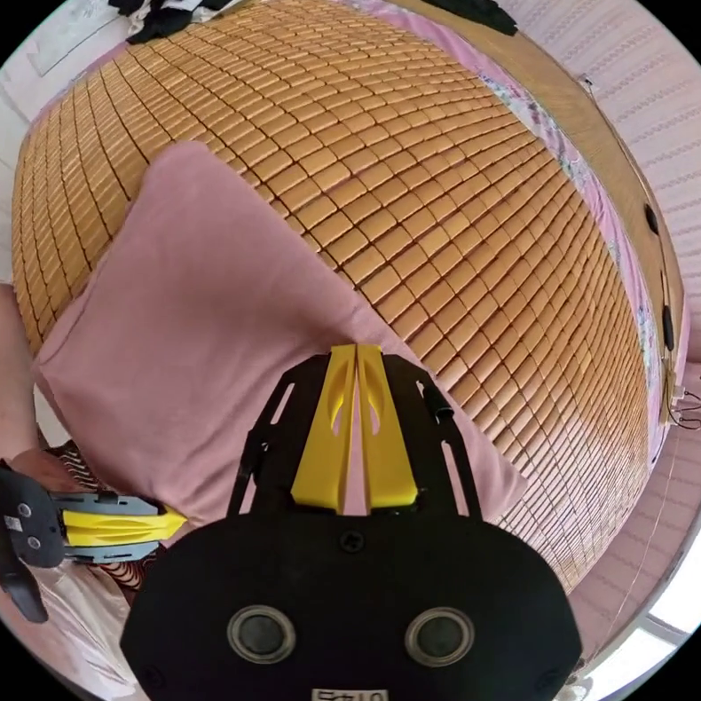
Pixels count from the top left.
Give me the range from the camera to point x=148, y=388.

181 mm

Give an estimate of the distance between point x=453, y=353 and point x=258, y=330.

194 mm

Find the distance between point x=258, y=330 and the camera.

196 mm

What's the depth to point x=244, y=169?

209 mm

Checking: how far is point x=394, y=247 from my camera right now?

239 mm

